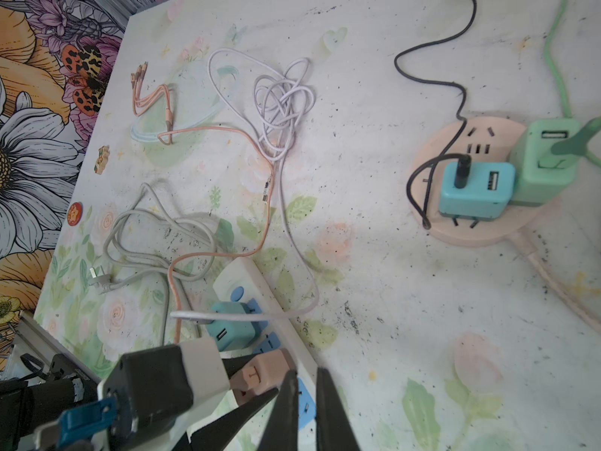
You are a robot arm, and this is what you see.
In this image, the depth of the round pink socket hub at x=471, y=234 is roughly 20.0 cm.
The distance separating the round pink socket hub at x=471, y=234 and the spot at pixel x=508, y=240 is roughly 4.0 cm.
The extra depth of the spot at pixel x=480, y=80 over the spot at pixel x=456, y=361 is 4.3 cm.
The distance between the lens and the spot at pixel x=542, y=255 is 19.7 cm.
A string stretched from the spot at pixel x=456, y=361 to the spot at pixel x=398, y=16 would measure 35.5 cm.
The estimated distance from the spot at pixel x=76, y=97 to the spot at pixel x=542, y=255 is 90.5 cm.
